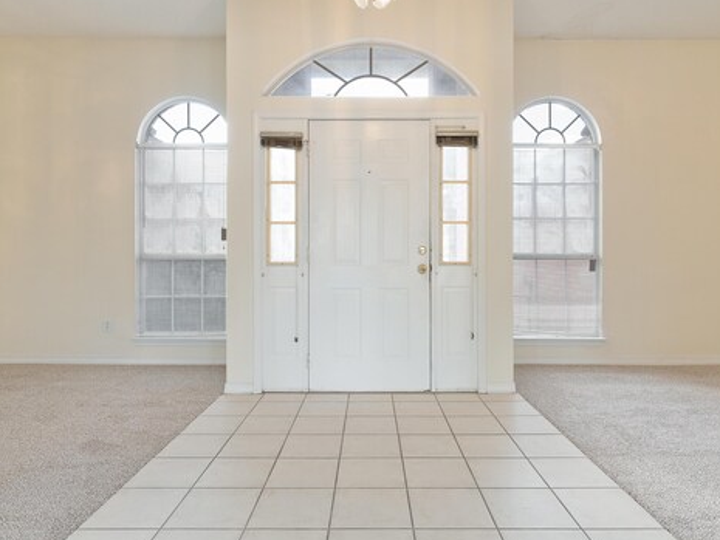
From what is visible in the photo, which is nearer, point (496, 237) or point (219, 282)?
point (496, 237)

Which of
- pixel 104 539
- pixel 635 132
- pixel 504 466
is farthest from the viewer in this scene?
pixel 635 132

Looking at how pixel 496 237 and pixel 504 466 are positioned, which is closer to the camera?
pixel 504 466

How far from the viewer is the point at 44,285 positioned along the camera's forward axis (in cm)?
540

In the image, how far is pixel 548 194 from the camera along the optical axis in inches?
214

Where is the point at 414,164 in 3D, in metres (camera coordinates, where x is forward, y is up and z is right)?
(4.26, 0.82, 0.42)

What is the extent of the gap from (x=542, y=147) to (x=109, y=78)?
4300 mm

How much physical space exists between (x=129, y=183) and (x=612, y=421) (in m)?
4.68

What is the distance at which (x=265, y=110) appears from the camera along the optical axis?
168 inches

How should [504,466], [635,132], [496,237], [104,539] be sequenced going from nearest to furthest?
[104,539]
[504,466]
[496,237]
[635,132]

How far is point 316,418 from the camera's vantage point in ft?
11.7

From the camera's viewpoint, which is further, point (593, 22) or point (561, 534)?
point (593, 22)

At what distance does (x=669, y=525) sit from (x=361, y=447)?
1.49 m

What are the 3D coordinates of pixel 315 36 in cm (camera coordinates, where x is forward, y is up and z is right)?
(427, 181, -35)

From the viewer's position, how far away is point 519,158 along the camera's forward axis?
5.41 meters

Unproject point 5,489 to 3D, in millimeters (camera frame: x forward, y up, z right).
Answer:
(2474, -982, -1582)

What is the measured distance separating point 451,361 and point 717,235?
10.2 ft

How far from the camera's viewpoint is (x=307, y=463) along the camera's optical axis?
2764 mm

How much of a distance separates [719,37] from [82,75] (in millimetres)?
6154

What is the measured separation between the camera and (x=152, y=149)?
547 cm

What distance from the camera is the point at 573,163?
17.7ft

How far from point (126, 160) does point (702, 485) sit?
5.24 meters

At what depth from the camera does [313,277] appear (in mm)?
4285
